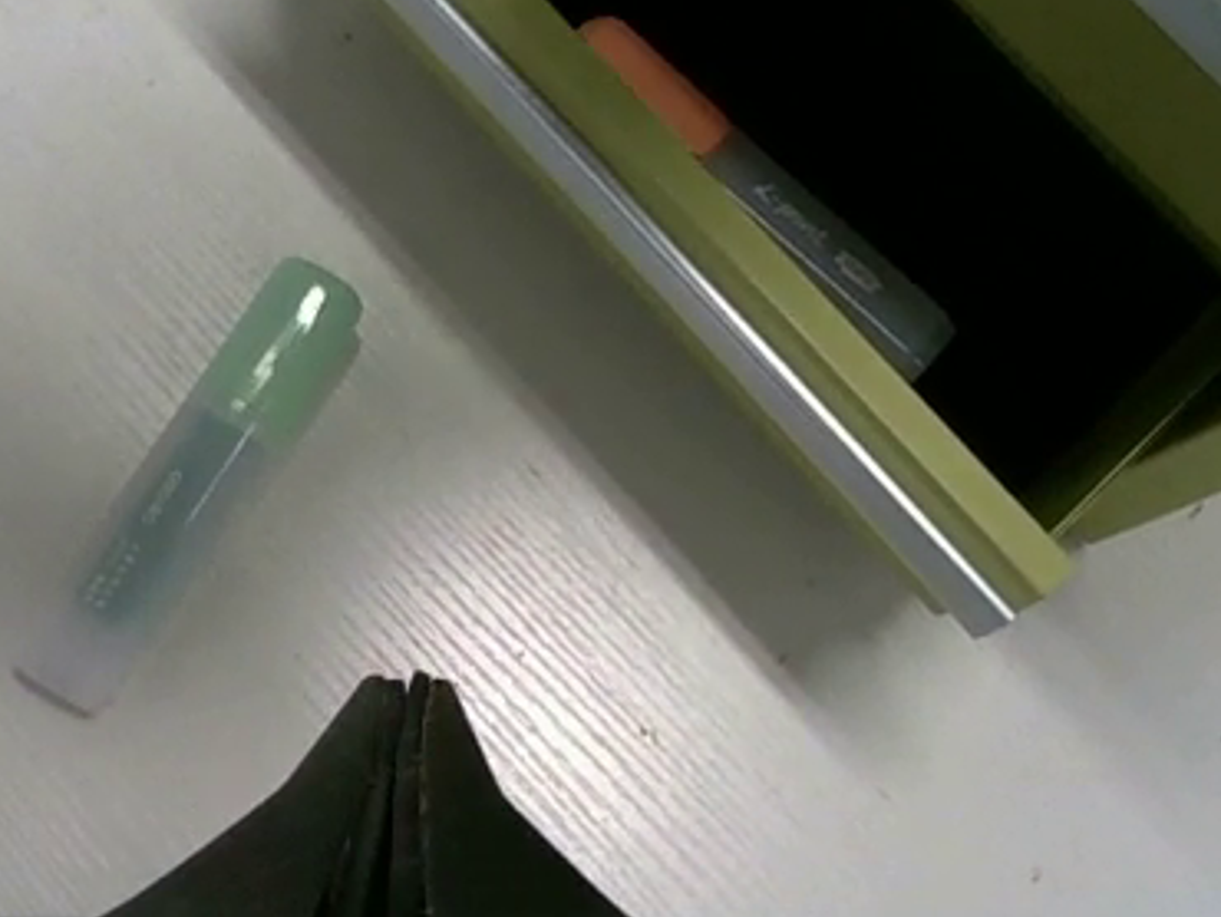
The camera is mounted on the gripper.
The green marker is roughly 1.0 inches across.
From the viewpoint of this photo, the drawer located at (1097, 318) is 12.9 inches away.
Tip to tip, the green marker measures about 4.6 inches.
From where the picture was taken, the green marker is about 12.0 inches away.
